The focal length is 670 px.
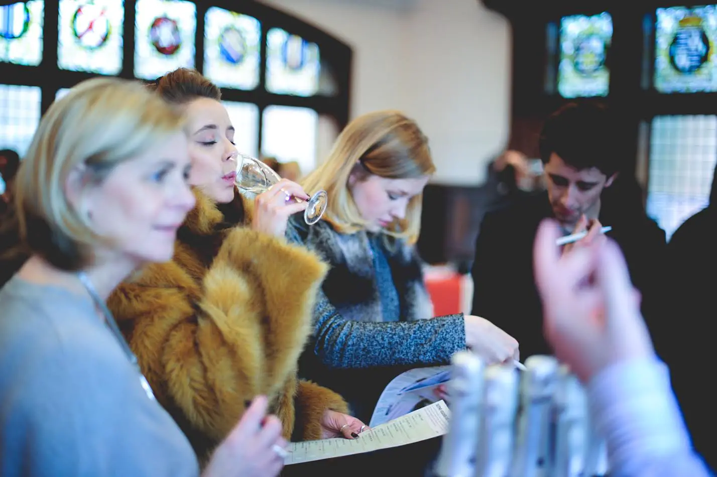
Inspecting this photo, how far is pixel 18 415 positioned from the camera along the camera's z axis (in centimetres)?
94

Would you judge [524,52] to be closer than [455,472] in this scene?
No

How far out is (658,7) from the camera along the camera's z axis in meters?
5.97

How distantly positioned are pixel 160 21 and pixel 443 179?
3250mm

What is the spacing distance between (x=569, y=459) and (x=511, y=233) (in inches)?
58.8

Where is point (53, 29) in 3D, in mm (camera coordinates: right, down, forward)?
(-2642, -1807, 5777)

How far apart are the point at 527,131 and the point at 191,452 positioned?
6211 millimetres

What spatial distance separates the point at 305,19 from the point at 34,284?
635 centimetres

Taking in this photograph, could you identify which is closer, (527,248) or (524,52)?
(527,248)

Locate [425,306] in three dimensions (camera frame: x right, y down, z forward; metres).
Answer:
(0.22, 0.22, 2.17)

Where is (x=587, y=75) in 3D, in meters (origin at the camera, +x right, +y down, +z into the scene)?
(2.22, -1.58, 6.46)

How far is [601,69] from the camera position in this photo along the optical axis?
6.36m

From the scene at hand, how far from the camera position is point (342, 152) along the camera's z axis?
1979 mm

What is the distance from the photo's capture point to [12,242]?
3.55ft

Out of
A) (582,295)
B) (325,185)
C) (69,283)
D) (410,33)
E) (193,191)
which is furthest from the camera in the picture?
(410,33)

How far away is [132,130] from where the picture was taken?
1012 millimetres

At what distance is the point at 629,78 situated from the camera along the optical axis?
6.14m

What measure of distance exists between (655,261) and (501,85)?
5172 mm

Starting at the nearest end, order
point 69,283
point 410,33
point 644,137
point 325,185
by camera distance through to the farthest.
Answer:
point 69,283
point 325,185
point 644,137
point 410,33

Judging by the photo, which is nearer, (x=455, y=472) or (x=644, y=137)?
(x=455, y=472)

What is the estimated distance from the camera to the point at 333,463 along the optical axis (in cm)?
123

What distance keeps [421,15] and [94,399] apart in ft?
23.2

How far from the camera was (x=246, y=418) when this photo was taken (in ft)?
3.38
